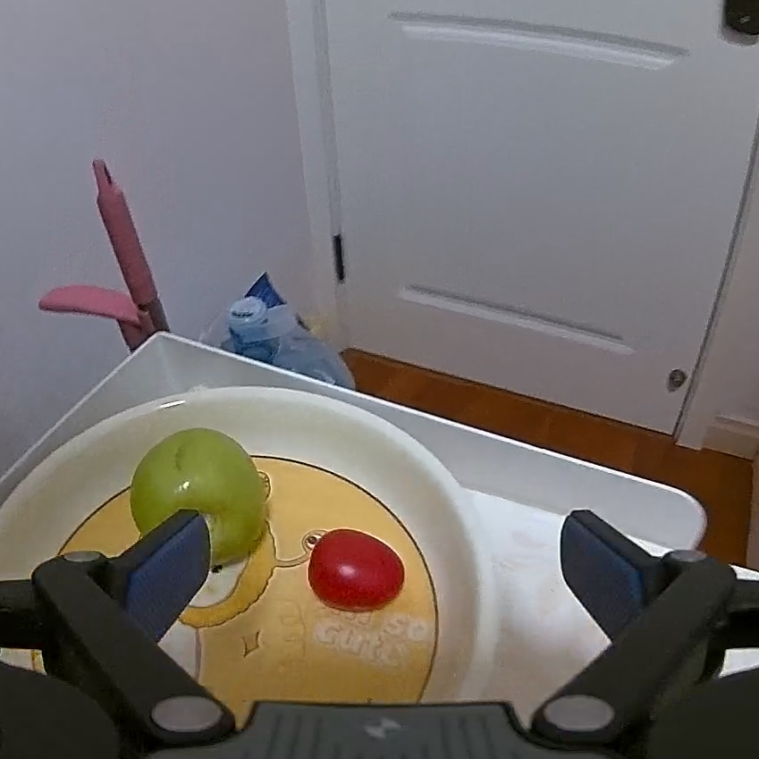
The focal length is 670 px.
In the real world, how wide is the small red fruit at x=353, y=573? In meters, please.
I'd estimate 0.035 meters.
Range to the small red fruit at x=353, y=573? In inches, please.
Looks like 9.2 inches.
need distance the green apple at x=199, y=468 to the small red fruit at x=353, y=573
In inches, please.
Roughly 2.7 inches in a straight line.
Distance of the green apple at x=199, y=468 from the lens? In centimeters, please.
24.0 centimeters.
